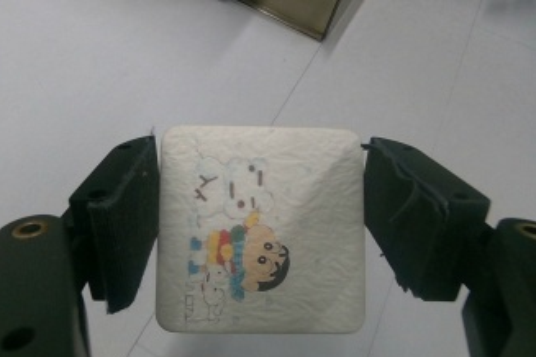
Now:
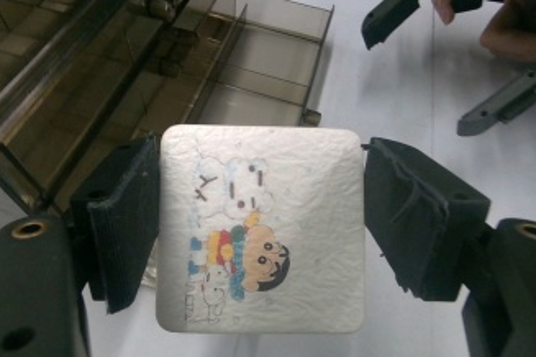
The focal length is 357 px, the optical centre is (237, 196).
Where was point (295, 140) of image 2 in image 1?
moved
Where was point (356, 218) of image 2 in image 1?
moved
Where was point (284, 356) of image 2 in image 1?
[346, 66]
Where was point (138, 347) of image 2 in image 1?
[246, 41]
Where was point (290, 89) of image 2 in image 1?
out of view
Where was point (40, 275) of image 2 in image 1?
on the gripper
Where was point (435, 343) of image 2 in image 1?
[455, 85]
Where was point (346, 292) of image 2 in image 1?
moved
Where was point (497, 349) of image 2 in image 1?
on the gripper
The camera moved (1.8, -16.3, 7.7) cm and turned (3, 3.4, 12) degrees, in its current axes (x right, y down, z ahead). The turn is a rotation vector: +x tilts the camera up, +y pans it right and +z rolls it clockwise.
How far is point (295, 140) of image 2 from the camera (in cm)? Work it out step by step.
In image 1: it moved, so can't triangulate
Depth by eye ≈ 9.1 cm
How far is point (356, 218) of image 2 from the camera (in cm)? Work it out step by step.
In image 1: it moved, so can't triangulate
Depth by eye ≈ 9.0 cm
